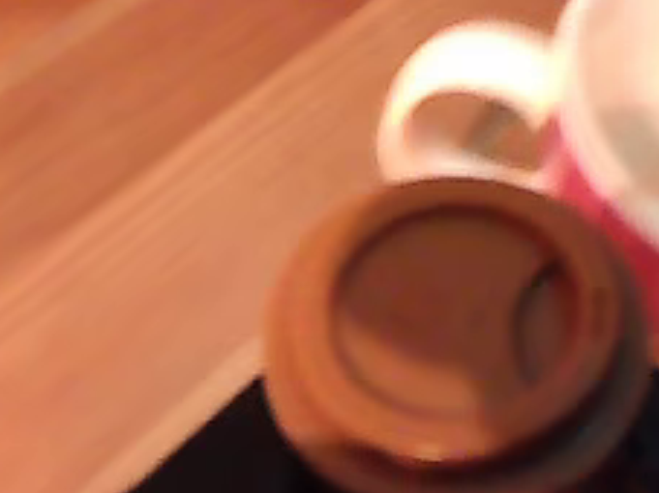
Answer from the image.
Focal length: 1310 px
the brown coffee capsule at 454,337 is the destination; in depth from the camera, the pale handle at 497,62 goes closer
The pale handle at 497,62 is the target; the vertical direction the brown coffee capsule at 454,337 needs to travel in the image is up.
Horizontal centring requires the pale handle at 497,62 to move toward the left.
